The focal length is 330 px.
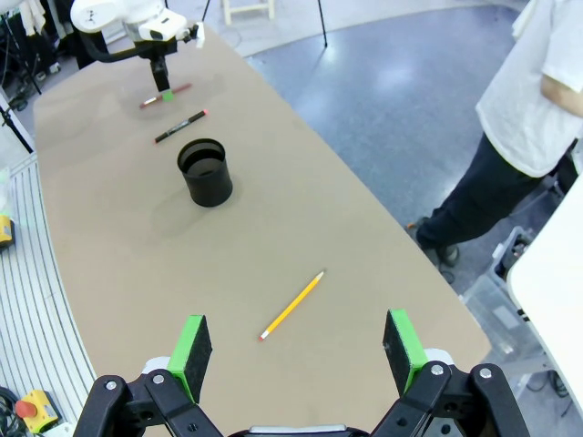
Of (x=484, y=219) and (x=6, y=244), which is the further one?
(x=484, y=219)

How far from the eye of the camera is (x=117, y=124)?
2.271 ft

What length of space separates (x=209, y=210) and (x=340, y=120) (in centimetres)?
161.2

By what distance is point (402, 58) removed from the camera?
2371 mm

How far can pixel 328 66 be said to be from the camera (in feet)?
7.406

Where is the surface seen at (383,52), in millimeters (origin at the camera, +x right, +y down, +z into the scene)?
(754, -1436, 2393)

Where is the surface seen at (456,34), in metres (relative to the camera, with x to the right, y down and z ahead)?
(1.708, -1.990, 2.705)

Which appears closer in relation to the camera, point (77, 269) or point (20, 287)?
point (77, 269)

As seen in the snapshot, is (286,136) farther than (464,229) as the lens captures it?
No

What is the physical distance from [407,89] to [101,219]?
88.67 inches

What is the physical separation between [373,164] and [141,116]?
1423 mm

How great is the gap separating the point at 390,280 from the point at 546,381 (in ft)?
5.211

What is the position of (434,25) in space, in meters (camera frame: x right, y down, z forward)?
(1.479, -2.071, 2.741)

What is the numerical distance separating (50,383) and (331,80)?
230.5 cm

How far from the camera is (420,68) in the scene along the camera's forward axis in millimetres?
2328

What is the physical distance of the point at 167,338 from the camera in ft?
1.604

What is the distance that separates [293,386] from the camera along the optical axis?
1.521 feet

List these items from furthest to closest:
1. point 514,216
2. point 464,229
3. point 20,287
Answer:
point 514,216 > point 464,229 > point 20,287

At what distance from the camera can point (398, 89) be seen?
2177 mm

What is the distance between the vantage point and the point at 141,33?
52.9 cm

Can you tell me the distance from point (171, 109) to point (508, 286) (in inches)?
32.61

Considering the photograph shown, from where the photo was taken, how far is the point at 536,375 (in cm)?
127.6

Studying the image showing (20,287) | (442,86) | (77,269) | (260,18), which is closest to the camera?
(77,269)
